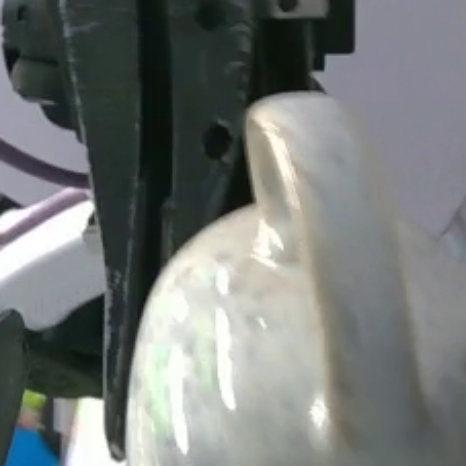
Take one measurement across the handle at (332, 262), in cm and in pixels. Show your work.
Physical span ≈ 5.8 cm
Opposite edges: (308, 93), (357, 434)
Span in the image = √((357 - 308)² + (434 - 93)²) = 345 px
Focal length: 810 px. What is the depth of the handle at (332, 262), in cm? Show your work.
Distance = focal length · physical span / span in the image = 810 · 5.8 / 345 = 13.6 cm
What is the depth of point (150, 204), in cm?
21.0
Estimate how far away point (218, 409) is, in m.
0.143
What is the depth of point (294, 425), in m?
0.135
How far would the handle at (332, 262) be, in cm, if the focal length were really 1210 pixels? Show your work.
Distance = focal length · physical span / span in the image = 1210 · 5.8 / 345 = 20.3 cm
